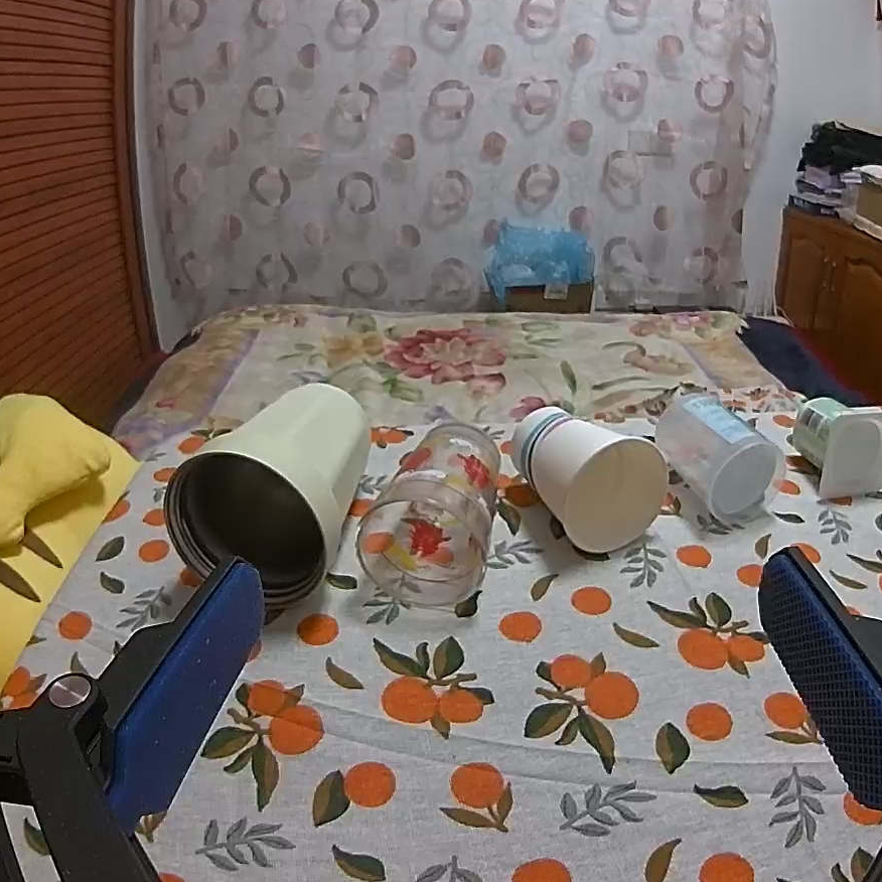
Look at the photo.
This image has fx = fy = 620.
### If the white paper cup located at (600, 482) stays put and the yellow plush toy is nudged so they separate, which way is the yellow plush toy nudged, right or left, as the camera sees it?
left

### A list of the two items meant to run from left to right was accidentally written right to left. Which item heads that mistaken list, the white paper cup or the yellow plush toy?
the white paper cup

